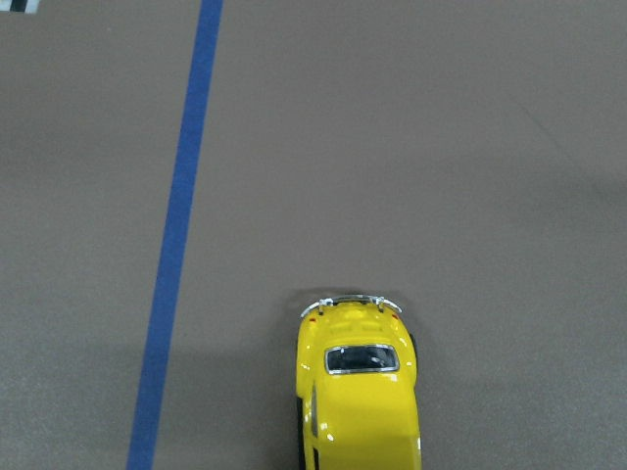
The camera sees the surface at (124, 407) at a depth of 188 millimeters.
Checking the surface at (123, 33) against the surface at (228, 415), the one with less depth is the surface at (228, 415).
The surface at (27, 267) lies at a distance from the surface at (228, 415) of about 109 millimeters.
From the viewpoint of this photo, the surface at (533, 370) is 199 millimeters away.
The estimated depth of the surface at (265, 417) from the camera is 191 millimeters.
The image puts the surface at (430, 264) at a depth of 206 millimeters.
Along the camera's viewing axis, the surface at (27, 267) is 197 millimeters out.
